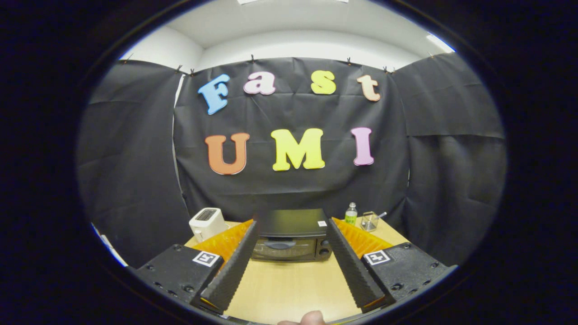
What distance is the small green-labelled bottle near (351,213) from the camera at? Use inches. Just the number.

24.7

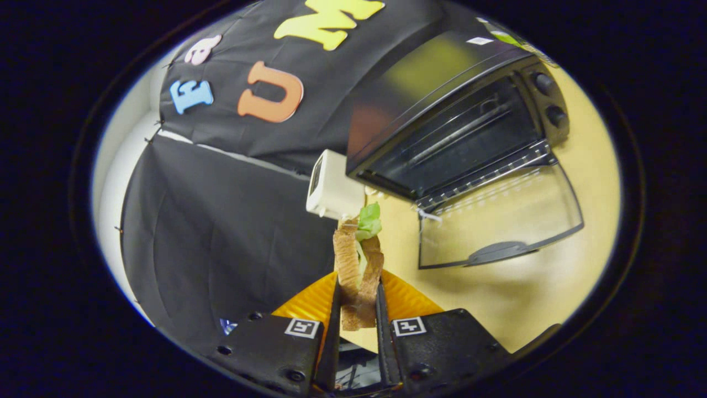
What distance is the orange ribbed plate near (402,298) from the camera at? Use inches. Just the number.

3.6

